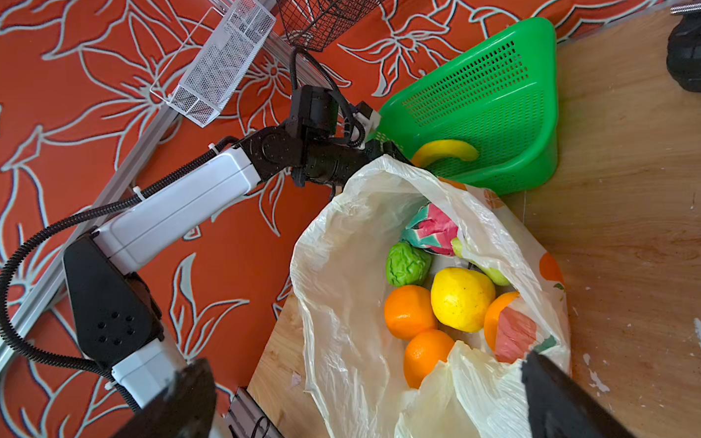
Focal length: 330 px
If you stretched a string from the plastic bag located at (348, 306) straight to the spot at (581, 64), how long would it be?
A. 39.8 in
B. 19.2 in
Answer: B
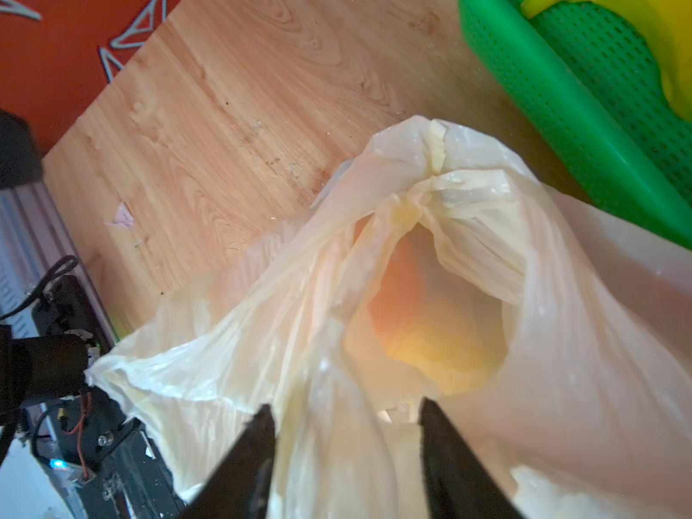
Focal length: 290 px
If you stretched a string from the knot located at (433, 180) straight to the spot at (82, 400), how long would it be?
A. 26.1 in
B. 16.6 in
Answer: B
